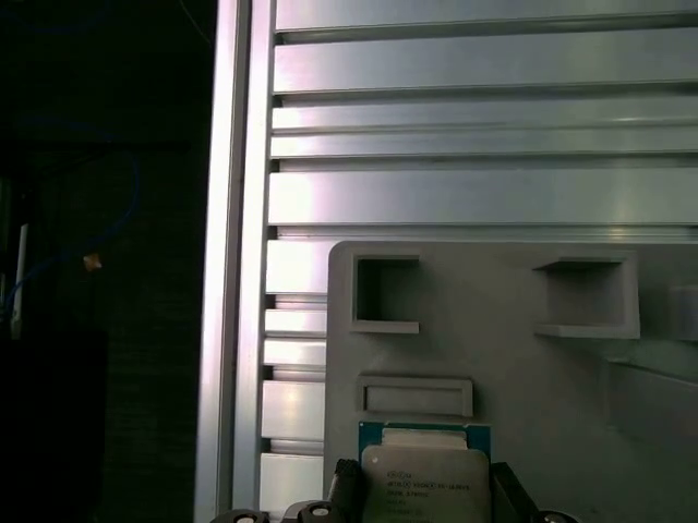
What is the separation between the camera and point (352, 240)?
0.240 metres

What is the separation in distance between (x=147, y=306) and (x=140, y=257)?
0.130 m

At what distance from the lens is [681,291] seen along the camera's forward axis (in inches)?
8.30

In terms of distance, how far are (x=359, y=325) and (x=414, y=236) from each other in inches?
2.86

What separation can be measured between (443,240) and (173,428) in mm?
1044

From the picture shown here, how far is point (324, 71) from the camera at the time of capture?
255mm

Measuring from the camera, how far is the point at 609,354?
0.218 metres

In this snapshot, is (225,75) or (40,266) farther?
(40,266)

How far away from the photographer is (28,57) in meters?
1.206

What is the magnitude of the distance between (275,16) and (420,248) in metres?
0.168

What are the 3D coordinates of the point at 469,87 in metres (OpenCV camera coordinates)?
(0.068, -0.102, 0.245)

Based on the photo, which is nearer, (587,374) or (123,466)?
(587,374)

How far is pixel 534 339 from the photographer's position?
0.729 ft

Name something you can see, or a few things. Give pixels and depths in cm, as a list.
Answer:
- ribbed metal table [480,196]: 23.9 cm
- grey tray [513,361]: 22.2 cm

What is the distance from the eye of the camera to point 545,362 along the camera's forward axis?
8.69 inches

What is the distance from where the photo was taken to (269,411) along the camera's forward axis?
0.241 meters

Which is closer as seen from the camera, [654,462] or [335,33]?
[654,462]

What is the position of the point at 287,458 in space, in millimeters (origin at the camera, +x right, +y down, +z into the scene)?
(-34, 106, 237)
